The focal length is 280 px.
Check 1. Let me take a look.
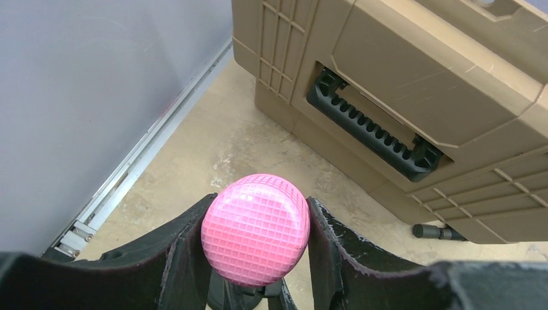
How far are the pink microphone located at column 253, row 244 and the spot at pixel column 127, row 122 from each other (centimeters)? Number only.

49.9

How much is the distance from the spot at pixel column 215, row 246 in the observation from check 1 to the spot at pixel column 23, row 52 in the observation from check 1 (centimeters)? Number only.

35.3

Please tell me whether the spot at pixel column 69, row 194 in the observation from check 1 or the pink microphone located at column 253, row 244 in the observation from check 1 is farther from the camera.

spot at pixel column 69, row 194 in the observation from check 1

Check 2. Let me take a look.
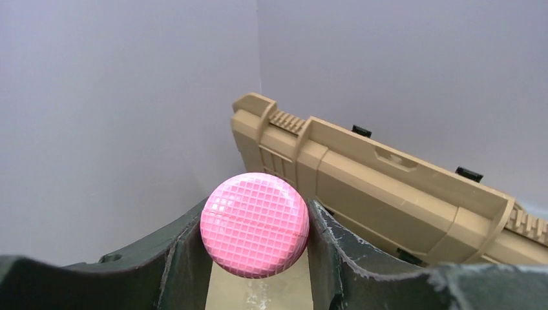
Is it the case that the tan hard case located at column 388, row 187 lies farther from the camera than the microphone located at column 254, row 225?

yes

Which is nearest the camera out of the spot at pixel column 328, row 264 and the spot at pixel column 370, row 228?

spot at pixel column 328, row 264

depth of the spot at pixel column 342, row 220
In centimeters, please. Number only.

37.0

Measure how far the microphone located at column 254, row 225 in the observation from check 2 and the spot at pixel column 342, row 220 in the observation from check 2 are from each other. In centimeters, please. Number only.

29.2

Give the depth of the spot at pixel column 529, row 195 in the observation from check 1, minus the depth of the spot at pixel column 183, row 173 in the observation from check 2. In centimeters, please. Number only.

-34.8

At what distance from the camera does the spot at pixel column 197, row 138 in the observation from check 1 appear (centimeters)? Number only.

55.4

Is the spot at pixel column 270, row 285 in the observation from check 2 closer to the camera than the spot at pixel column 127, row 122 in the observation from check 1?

no

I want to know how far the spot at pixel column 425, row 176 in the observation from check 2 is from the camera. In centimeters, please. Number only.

27.1

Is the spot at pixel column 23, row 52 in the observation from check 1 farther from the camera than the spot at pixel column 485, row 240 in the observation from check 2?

yes

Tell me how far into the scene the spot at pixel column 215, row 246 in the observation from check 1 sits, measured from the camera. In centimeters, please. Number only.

10.5

